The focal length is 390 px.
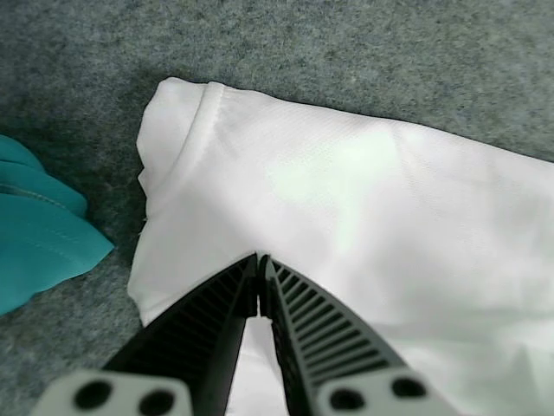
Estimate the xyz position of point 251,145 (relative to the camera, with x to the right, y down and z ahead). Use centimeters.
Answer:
(-0.8, -2.5, 16.8)

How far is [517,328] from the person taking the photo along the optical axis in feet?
0.599

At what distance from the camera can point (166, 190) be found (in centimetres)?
16.9

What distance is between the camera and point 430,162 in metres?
0.182

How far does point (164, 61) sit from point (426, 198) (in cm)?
14.2

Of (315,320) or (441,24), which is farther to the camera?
(441,24)

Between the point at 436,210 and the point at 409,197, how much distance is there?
15 millimetres

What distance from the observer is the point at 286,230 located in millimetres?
168

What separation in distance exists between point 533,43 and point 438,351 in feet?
0.532

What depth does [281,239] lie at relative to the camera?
16.8 cm

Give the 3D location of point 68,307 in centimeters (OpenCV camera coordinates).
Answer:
(-8.9, 4.5, 17.4)

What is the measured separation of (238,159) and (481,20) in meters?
0.144

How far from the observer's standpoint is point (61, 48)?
19.0 centimetres

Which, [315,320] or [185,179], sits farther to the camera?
[185,179]

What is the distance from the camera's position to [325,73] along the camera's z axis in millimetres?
199

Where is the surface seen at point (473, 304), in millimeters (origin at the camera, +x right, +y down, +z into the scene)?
(93, 46, 180)

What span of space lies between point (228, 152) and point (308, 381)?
0.109 m

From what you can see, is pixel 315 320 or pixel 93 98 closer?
pixel 315 320

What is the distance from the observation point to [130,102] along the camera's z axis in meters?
0.190

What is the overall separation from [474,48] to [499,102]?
0.030 m

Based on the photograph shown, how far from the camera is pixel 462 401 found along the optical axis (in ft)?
0.602
